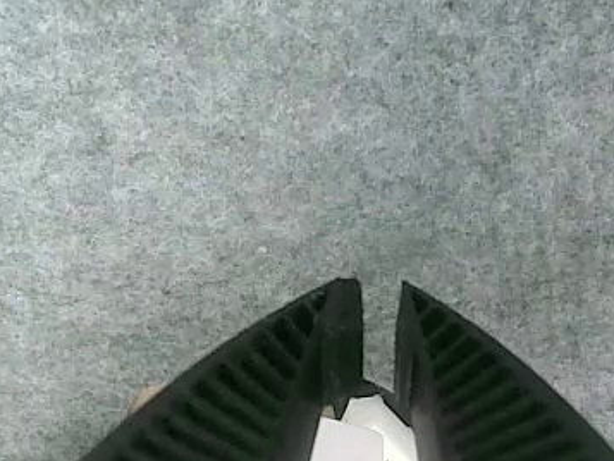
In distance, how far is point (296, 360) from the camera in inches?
4.56

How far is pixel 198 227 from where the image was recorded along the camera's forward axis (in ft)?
0.746

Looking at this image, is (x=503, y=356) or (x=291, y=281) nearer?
(x=503, y=356)

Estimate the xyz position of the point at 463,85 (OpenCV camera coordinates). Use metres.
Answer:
(0.041, -0.038, 0.198)

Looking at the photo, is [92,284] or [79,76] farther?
[92,284]

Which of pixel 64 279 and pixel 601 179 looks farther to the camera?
pixel 64 279

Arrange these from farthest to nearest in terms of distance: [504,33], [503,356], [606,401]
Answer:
[606,401]
[504,33]
[503,356]

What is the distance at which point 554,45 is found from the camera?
0.190 meters

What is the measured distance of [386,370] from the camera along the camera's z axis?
23.9cm

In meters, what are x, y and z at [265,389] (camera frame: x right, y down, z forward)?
(-0.005, 0.022, 0.110)

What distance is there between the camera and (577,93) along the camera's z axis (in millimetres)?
194

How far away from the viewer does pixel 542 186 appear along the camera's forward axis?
207 millimetres

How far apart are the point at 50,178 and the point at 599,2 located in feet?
0.509

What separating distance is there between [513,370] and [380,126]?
4.34 inches

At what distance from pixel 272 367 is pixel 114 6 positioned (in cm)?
12.6

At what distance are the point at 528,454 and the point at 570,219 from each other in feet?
0.428

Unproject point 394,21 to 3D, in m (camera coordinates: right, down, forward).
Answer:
(0.022, -0.053, 0.193)

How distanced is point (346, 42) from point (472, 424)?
4.85 inches

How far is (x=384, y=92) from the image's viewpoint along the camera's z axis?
7.94 inches

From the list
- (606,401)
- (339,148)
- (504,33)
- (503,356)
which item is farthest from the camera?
(606,401)

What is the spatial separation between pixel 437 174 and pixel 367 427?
0.086 meters

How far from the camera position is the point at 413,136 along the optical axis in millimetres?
206

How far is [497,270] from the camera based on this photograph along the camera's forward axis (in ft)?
0.722
